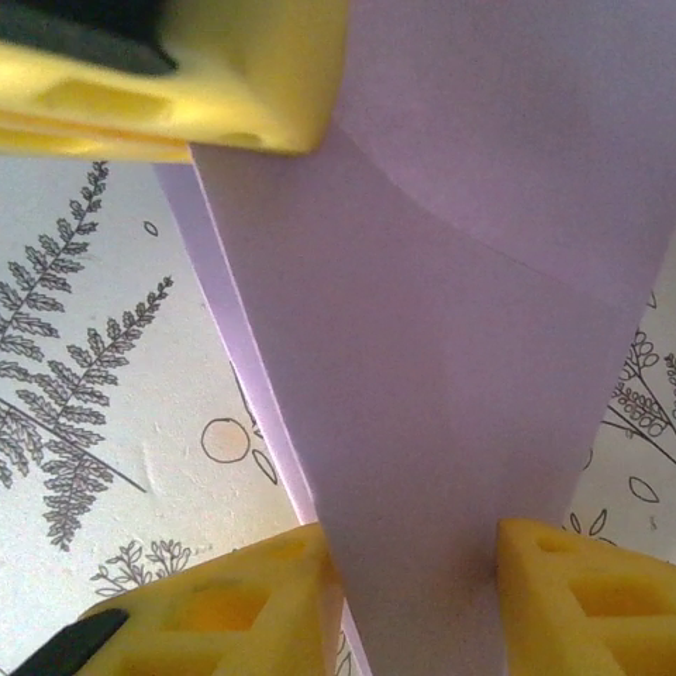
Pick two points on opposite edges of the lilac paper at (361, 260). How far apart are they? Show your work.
Physical span: about 8.9 cm
Edges: (168, 188), (620, 357)
Span in the image = sqrt((620 - 168)^2 + (357 - 188)^2) = 483 px
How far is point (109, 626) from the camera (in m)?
0.060
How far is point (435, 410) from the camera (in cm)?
9.1
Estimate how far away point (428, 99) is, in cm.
9.7
